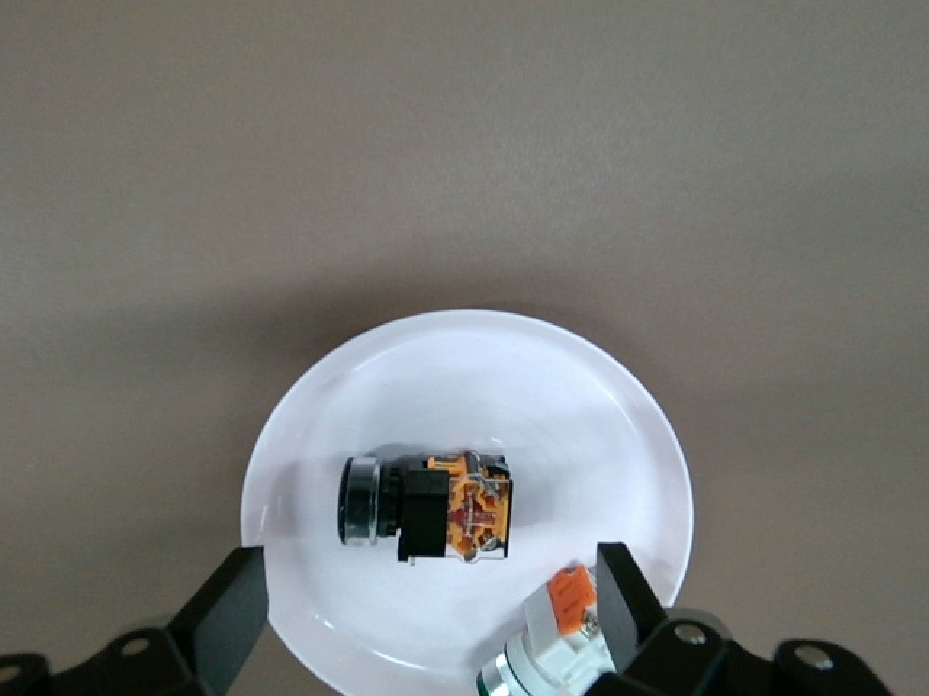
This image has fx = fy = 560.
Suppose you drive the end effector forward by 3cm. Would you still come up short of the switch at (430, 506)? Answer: yes
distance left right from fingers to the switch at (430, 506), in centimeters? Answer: 0.3cm left
